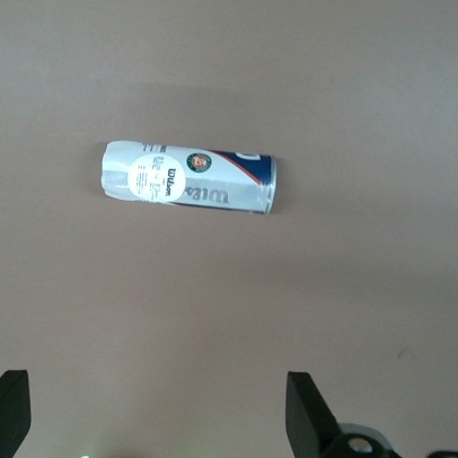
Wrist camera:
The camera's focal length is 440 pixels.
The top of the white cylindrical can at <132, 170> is 91mm above the work surface.
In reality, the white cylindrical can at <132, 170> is 66mm wide.
